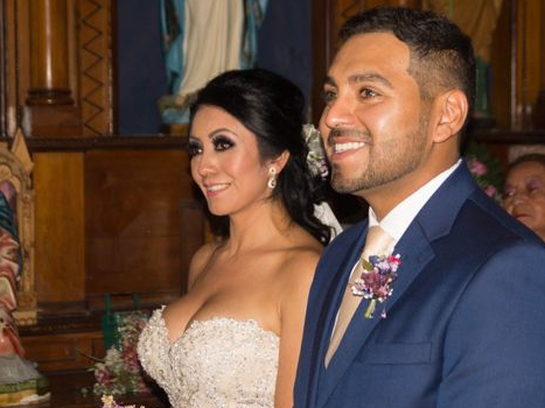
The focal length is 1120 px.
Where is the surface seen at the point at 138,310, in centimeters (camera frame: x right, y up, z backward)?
(-66, -53, -554)

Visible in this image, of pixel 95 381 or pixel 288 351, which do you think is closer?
pixel 288 351

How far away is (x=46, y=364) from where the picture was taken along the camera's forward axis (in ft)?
18.2

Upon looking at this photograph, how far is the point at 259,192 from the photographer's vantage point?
11.1ft

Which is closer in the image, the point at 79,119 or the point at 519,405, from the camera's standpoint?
the point at 519,405

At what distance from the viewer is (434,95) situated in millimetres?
2059

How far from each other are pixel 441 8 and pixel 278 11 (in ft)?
3.24

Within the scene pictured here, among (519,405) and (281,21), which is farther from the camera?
(281,21)

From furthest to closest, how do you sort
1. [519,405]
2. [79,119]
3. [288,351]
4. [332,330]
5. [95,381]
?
[79,119]
[95,381]
[288,351]
[332,330]
[519,405]

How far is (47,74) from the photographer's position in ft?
19.4

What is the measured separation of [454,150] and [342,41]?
338 millimetres

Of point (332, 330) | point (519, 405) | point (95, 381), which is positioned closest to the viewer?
point (519, 405)

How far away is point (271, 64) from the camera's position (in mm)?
6799

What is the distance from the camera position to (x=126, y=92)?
6551 mm

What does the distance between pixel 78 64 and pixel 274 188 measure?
298cm

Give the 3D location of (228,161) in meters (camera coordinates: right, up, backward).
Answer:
(-0.13, 0.13, -3.32)

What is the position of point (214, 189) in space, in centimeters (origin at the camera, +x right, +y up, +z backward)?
(-17, 4, -334)

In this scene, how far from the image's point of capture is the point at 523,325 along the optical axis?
1.80m

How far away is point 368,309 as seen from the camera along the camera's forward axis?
2.03m

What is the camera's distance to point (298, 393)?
2283mm

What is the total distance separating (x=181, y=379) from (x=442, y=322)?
1.58 meters

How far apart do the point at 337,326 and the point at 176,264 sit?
4.04 metres

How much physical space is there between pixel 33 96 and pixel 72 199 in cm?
59
